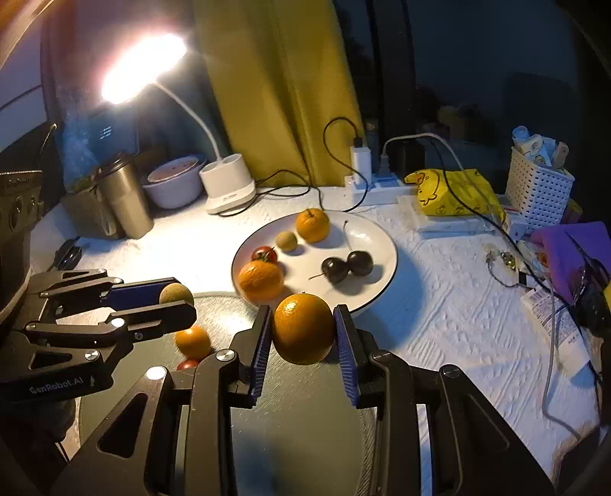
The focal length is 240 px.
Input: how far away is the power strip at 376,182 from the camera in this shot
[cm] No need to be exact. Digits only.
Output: 36
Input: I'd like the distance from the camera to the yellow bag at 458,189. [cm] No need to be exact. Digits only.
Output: 25
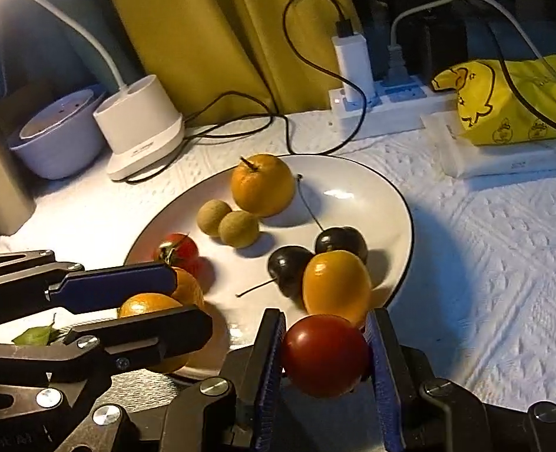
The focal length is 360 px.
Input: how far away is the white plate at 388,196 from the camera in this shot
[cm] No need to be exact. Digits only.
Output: 20
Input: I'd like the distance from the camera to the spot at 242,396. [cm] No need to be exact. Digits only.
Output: 8
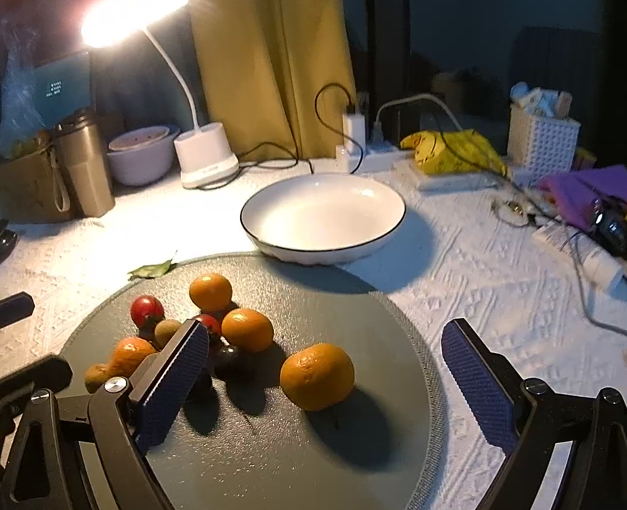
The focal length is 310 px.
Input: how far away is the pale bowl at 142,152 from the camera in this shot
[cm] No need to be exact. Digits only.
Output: 42
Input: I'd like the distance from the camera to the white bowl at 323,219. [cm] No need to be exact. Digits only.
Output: 34
